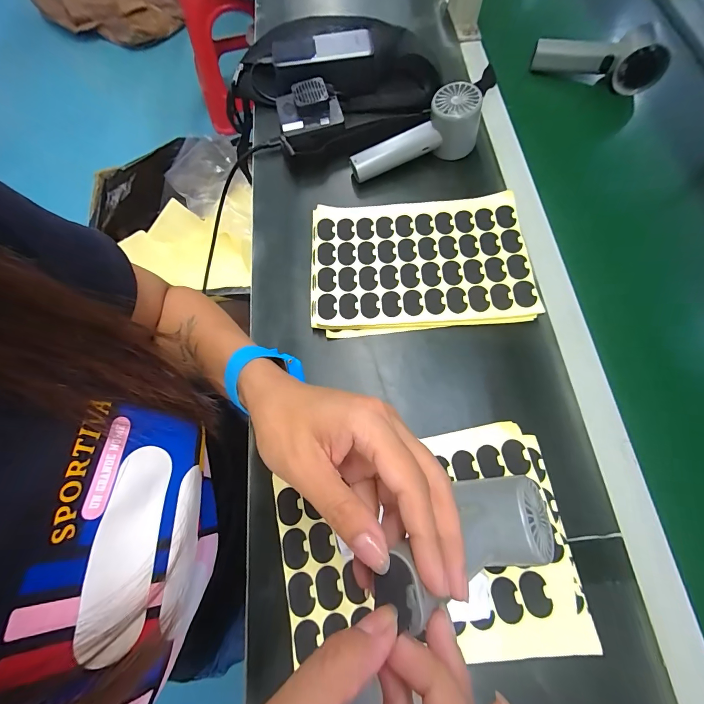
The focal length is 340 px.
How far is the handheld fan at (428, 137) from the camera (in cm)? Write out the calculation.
Edge pixels: (358, 183), (479, 89)
Actual size: about 18.6 cm
Apparent size = sqrt((479 - 358)^2 + (183 - 89)^2) = 153 px
Distance from the camera = focal length * actual size / apparent size = 340 * 18.6 / 153 = 41.3 cm
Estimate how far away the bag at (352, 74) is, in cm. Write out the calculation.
Edge pixels: (231, 86), (440, 86)
Actual size: about 28.2 cm
Apparent size = 440 - 231 = 209 px
Distance from the camera = focal length * actual size / apparent size = 340 * 28.2 / 209 = 45.9 cm
